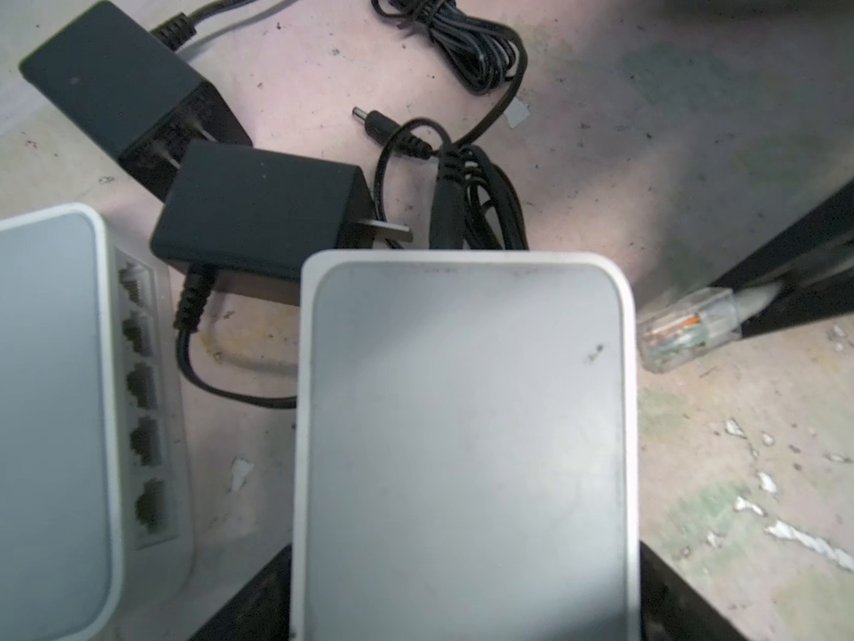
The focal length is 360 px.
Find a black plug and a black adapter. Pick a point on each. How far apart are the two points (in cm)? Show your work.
Black plug: pixel (380, 127), depth ≈ 12.4 cm
Black adapter: pixel (120, 85), depth ≈ 10.6 cm
Offset in the image plane ≈ 7.2 cm
Depth offset = 12.4 - 10.6 = 1.8 cm
Total distance = √(offset in the image plane² + depth offset²) = √(7.2² + 1.8²) = 7.4 cm
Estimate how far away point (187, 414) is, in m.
0.11
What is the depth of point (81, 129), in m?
0.10
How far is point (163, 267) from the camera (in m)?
0.12
